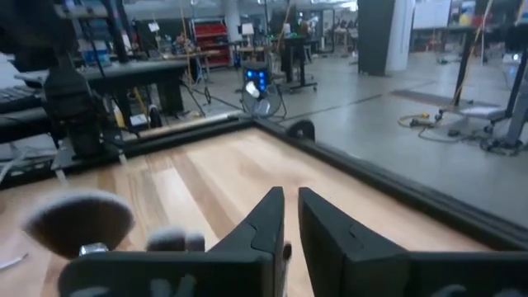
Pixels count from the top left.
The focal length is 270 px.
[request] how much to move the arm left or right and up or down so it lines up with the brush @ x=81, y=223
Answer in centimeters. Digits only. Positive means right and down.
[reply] (-12.7, 4.8)
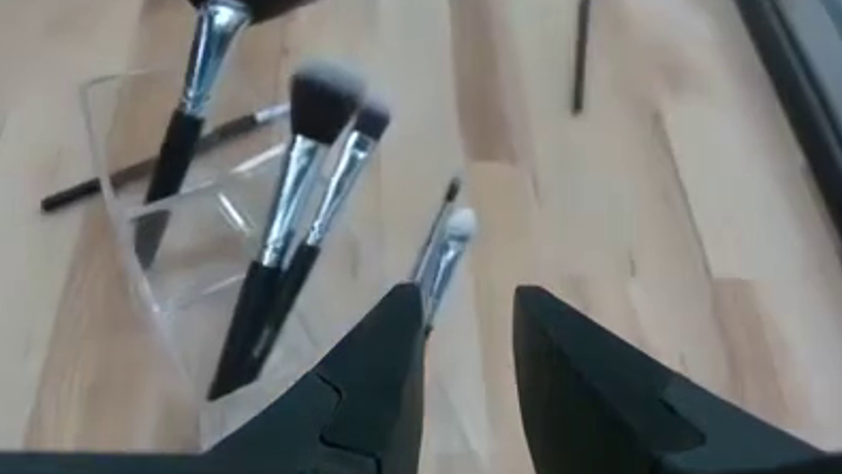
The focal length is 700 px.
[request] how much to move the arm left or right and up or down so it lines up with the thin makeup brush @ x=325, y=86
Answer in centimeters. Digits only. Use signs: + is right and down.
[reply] (-3.5, -0.8)
